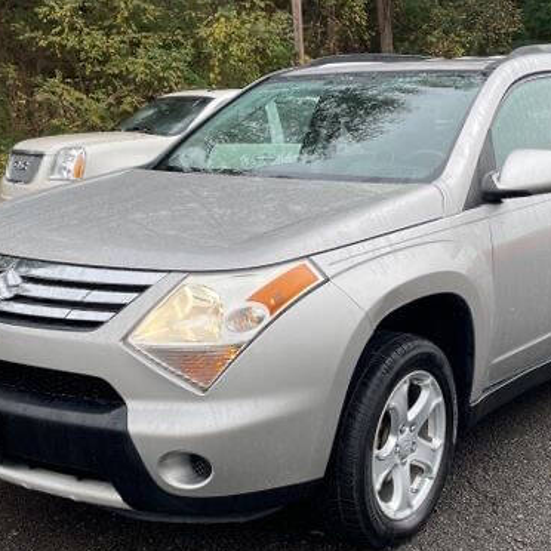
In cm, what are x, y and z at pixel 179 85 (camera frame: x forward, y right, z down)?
(1502, -152, -304)

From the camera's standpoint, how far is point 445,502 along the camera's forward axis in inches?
142

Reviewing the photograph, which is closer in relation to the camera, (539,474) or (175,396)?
(175,396)

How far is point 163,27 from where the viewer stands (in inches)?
619

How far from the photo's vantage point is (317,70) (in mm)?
4537

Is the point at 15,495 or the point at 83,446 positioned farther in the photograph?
the point at 15,495

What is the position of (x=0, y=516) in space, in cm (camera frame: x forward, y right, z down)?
(346, -102, 90)

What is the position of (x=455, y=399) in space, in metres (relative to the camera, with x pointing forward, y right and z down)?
(3.41, 0.67, 0.46)

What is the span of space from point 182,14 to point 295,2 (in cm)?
213

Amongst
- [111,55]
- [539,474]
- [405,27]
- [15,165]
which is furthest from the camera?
[405,27]

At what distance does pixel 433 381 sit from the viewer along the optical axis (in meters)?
3.29

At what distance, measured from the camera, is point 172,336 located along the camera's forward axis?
2.67m

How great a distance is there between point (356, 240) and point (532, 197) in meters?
1.14

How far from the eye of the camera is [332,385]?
110 inches

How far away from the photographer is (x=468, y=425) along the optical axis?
11.9 ft

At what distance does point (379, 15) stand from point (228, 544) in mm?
19181

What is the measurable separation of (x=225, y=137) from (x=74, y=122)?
10.7 metres

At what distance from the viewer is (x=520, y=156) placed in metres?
3.47

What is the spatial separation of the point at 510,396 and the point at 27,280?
2.05 meters

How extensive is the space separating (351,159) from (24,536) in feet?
6.23

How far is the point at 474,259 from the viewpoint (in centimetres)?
341

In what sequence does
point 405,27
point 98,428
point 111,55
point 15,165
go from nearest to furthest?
1. point 98,428
2. point 15,165
3. point 111,55
4. point 405,27

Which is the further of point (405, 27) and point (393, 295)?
point (405, 27)
